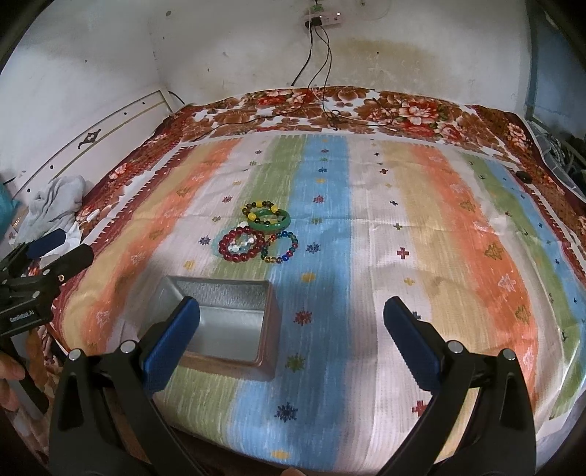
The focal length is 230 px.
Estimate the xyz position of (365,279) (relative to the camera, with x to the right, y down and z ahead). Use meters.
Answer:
(0.098, 0.057, 0.290)

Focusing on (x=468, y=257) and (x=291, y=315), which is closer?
(x=291, y=315)

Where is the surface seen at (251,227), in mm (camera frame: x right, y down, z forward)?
(-70, -16, 377)

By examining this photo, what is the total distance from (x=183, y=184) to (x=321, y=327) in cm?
49.0

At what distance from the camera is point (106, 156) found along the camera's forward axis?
0.717 meters

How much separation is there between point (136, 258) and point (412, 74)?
4.087 feet

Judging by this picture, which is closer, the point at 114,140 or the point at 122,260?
the point at 122,260

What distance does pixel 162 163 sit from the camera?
0.670m

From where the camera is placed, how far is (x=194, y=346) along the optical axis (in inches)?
9.46

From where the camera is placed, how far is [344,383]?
0.636 ft

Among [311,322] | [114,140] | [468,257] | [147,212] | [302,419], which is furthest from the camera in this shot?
[114,140]

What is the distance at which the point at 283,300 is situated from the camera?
28.5 cm

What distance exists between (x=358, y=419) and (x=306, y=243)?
260 millimetres

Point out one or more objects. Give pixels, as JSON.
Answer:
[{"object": "multicolour bead bracelet", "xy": [280, 248]}, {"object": "yellow-and-dark bead bracelet", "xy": [257, 204]}, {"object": "dark red bead bracelet", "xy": [241, 245]}]

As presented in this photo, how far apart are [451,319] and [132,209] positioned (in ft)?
2.329

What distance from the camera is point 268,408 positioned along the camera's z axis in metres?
0.184

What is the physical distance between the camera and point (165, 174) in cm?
60.0

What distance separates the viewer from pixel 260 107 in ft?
2.958
